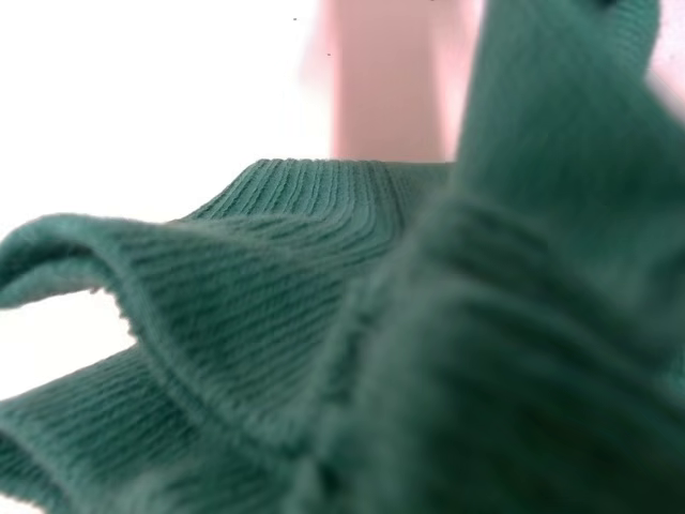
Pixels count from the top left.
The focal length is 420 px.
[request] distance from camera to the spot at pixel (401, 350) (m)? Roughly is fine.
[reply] 0.09 m
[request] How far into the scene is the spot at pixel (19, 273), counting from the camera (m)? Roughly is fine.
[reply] 0.13 m
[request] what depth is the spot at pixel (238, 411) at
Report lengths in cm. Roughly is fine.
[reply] 8 cm
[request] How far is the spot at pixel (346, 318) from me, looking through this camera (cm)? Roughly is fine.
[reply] 10 cm
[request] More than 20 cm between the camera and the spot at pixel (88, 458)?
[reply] No
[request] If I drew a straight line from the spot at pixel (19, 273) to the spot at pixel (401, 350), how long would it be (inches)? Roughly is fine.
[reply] 5 in
